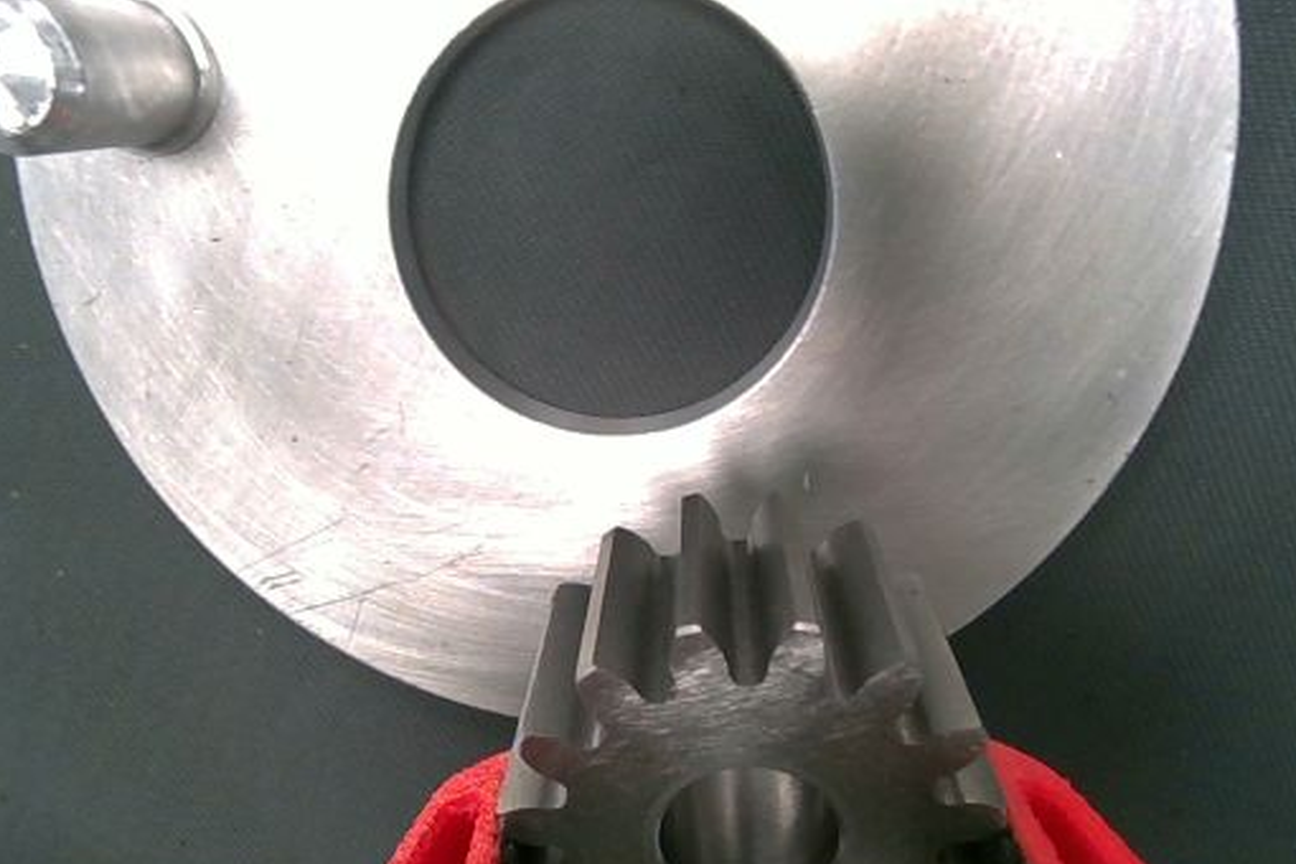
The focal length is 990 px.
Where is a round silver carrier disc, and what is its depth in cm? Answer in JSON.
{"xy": [1022, 97], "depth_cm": 10.2}
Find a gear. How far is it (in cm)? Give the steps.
Pixel: (728, 796)
Edge pixels: (528, 845), (953, 663)
Apparent size = sqrt((953 - 528)^2 + (845 - 663)^2) = 462 px
Physical size: about 3.8 cm
Depth = focal length * physical size / apparent size = 990 * 3.8 / 462 = 8.1 cm
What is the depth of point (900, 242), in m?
0.109
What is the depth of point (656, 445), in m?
0.120
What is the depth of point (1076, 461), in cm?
11.8
